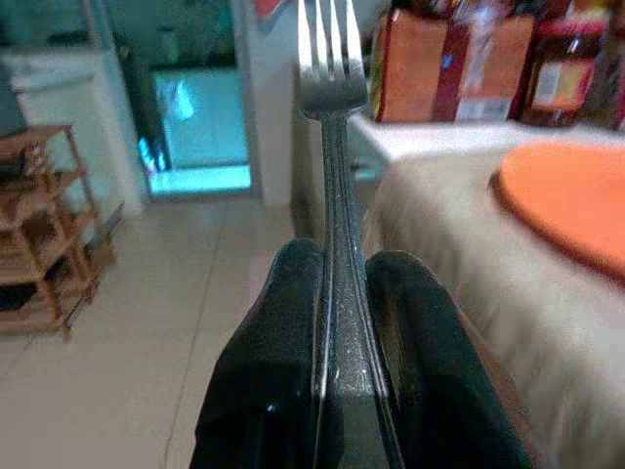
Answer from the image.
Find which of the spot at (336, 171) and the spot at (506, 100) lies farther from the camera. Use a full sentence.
Comparing how far the spot at (336, 171) and the spot at (506, 100) are from the camera, the farther is the spot at (506, 100).

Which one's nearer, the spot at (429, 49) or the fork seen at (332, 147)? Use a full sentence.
Of the spot at (429, 49) and the fork seen at (332, 147), nearest the camera position is the fork seen at (332, 147).

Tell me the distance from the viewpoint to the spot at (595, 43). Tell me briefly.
The depth of the spot at (595, 43) is 41.6 centimetres.

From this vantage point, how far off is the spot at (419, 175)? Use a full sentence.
From the look of it, the spot at (419, 175) is 32.5 centimetres from the camera.

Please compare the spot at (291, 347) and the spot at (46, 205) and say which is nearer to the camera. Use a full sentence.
Of the spot at (291, 347) and the spot at (46, 205), the one in front from the camera's view is the spot at (291, 347).

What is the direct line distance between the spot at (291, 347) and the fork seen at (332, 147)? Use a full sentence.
The real-world distance between the spot at (291, 347) and the fork seen at (332, 147) is approximately 6.8 centimetres.

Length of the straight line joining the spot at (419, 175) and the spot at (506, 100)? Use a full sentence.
The real-world distance between the spot at (419, 175) and the spot at (506, 100) is approximately 23.6 centimetres.

